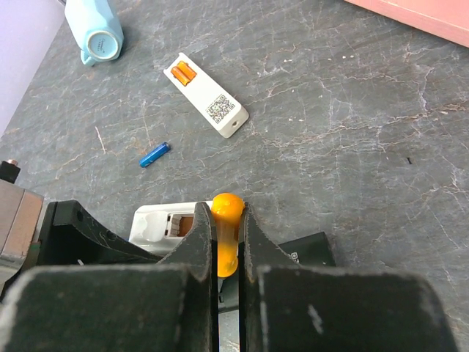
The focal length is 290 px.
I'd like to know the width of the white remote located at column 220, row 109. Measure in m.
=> 0.034
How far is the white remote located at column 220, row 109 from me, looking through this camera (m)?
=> 0.292
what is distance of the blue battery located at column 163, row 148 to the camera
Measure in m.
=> 0.333
